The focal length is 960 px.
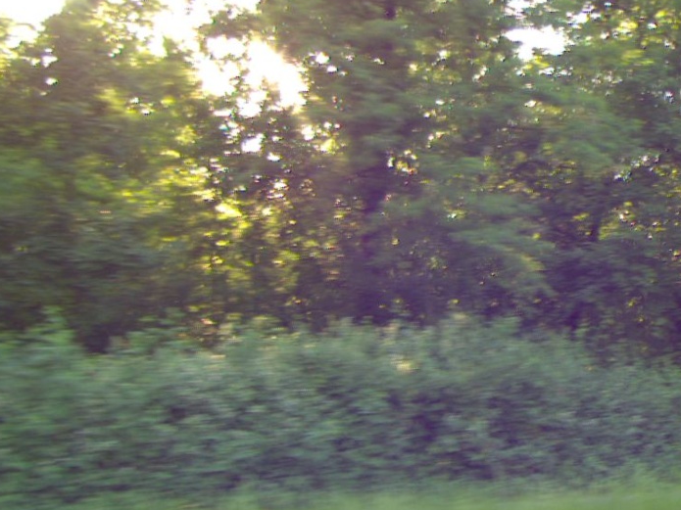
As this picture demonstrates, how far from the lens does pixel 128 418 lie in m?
13.0

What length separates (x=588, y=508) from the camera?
10.2 metres

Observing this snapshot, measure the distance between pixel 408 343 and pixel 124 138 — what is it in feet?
25.9

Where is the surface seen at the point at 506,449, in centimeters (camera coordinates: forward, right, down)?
(1445, 254, 287)

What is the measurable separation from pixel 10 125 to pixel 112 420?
970 cm

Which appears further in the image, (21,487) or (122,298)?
(122,298)

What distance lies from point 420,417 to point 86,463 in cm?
501

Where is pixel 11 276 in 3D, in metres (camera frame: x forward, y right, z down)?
(19.59, -6.21, 0.46)

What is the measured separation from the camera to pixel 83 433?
40.7 feet

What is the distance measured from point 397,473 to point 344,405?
1.41 meters

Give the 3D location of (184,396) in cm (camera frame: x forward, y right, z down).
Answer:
(1317, -205, 184)

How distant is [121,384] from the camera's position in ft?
41.7

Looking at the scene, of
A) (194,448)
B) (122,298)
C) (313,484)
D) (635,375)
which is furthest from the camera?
(122,298)

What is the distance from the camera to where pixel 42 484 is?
11804 mm

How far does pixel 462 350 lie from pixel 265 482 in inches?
180

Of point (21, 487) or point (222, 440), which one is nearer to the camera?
point (21, 487)

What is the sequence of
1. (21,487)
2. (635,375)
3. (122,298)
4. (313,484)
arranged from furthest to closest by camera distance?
(122,298) > (635,375) > (313,484) > (21,487)

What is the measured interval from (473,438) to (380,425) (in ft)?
4.58

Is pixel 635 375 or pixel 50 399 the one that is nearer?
pixel 50 399

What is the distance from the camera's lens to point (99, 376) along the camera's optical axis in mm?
12497

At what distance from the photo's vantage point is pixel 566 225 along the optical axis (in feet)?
93.8

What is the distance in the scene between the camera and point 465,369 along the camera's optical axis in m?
14.7

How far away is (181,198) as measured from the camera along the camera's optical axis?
77.5 ft
